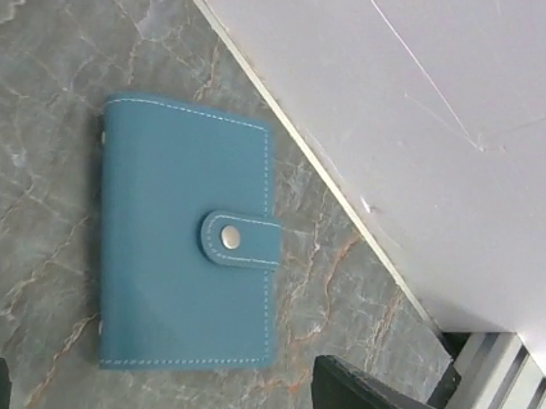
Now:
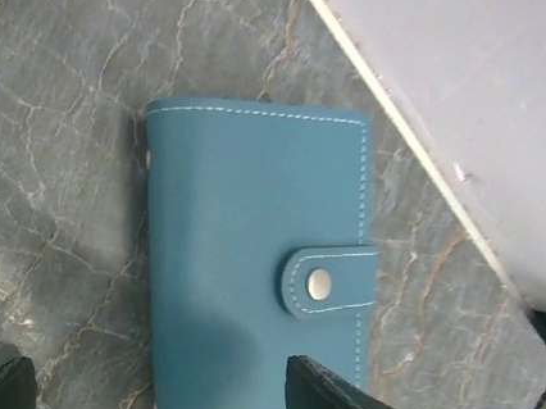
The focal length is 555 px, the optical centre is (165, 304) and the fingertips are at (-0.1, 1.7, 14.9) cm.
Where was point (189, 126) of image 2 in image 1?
[136, 113]
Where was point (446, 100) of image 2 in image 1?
[346, 141]
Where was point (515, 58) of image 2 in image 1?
[388, 105]
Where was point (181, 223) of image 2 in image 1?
[126, 181]
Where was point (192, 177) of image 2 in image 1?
[136, 149]
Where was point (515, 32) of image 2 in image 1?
[385, 86]
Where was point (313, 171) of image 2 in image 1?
[227, 157]
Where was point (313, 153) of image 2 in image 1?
[227, 144]
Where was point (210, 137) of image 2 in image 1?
[152, 123]
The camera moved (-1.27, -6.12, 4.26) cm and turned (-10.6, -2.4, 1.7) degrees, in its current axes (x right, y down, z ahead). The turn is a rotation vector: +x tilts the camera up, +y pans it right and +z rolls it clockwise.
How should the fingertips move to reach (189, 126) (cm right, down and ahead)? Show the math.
Match in image 1: (136, 113)
Lens distortion: small
Corrected for the turn = (136, 113) rotated by (10.6, 2.4, -1.7) degrees = (150, -10)
Shift in y = -10 − 126 = -136 px
Pixels from centre = -10 − 304 = -314 px
Depth = (focal length × move down − pixels from centre × move ahead) ÷ shift = (555 × (-6.12) − (-314) × 4.26) ÷ (-136) = (-3396.6 − (-1337.64)) ÷ (-136) = -2058.96 ÷ (-136) = 15.1 cm
Right of the camera = (x − centre x) × depth ÷ focal length = (189 − 165) × 15.1 ÷ 555 = 0.7 cm
Down from the camera = (y − centre y) × depth ÷ focal length = (126 − 304) × 15.1 ÷ 555 = -4.8 cm
Offset = (right, down, depth) − fingertips = (0.7, -4.8, 15.1) − (-0.1, 1.7, 14.9) = (0.8, -6.5, 0.2) cm
Between the fingers? no
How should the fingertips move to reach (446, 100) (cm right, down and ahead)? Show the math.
Match in image 1: (346, 141)
Lens distortion: small
Corrected for the turn = (346, 141) rotated by (10.6, 2.4, -1.7) degrees = (380, 12)
Shift in y = 12 − 100 = -88 px
Pixels from centre = 12 − 304 = -292 px
Depth = (focal length × move down − pixels from centre × move ahead) ÷ shift = (555 × (-6.12) − (-292) × 4.26) ÷ (-88) = (-3396.6 − (-1243.92)) ÷ (-88) = -2152.68 ÷ (-88) = 24.5 cm
Right of the camera = (x − centre x) × depth ÷ focal length = (446 − 165) × 24.5 ÷ 555 = 12.4 cm
Down from the camera = (y − centre y) × depth ÷ focal length = (100 − 304) × 24.5 ÷ 555 = -9.0 cm
Offset = (right, down, depth) − fingertips = (12.4, -9.0, 24.5) − (-0.1, 1.7, 14.9) = (12.5, -10.7, 9.6) cm
Between the fingers? no
